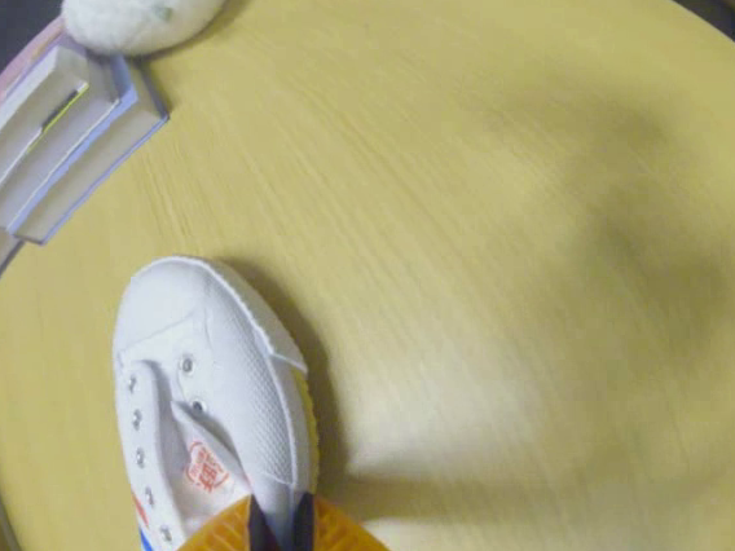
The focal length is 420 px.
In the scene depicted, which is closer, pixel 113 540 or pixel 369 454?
pixel 369 454

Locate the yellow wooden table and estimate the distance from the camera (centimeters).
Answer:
[549, 251], 16.9 centimeters

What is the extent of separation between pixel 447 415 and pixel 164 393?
119 mm

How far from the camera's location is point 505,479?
150mm

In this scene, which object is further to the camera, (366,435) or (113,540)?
(113,540)

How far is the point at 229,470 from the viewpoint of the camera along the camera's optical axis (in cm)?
13.0

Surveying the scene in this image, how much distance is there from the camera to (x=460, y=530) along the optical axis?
0.486 feet

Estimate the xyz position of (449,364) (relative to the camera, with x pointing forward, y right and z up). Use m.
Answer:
(0.170, 0.035, -0.041)

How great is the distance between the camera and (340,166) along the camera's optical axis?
212 mm

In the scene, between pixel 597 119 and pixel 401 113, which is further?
pixel 401 113

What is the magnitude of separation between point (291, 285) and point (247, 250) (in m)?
0.036

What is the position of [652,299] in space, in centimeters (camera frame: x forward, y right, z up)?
(15.0, 12.2, -0.5)

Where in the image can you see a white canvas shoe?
[210,393]

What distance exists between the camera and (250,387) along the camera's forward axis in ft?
0.453

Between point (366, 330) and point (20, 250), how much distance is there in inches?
14.14

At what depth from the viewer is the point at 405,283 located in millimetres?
185

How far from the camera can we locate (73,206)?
0.289 metres

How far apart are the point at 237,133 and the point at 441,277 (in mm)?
163

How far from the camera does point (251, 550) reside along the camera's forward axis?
0.294ft
